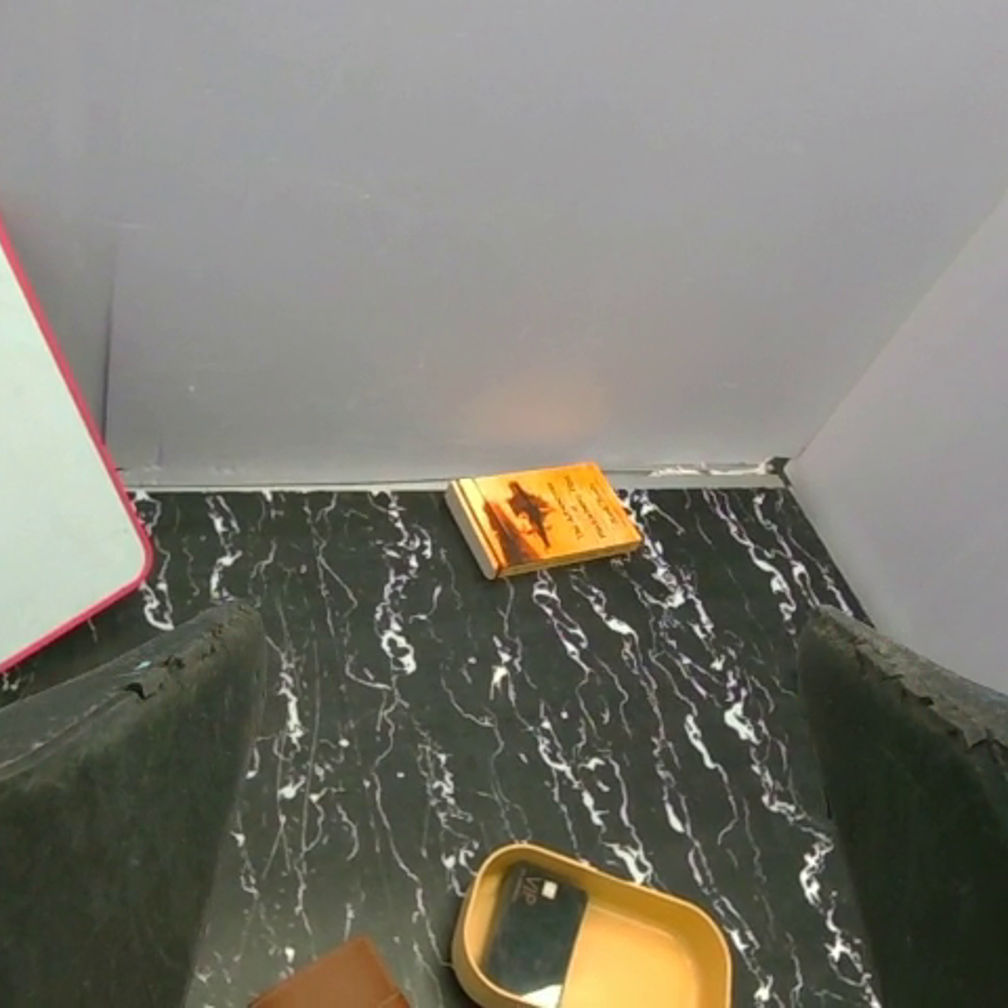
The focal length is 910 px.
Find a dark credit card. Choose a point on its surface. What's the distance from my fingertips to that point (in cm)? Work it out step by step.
Where the fingertips would meet: pixel (529, 620), depth ~ 14.9 cm
Dark credit card: pixel (538, 914), depth ~ 61.8 cm
Ahead = object depth - fingertip depth = 61.8 - 14.9 = 46.9 cm
Right of the fingertips ~ -0.1 cm
Down from the fingertips ~ 25.7 cm
Straight-line distance = sqrt(ahead**2 + right**2 + down**2) = sqrt(46.9**2 + (-0.1)**2 + 25.7**2) = 53.5 cm
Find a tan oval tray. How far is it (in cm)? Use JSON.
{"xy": [649, 950], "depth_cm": 65.0}
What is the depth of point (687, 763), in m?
0.780
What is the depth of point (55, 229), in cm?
61.3
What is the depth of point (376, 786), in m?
0.668
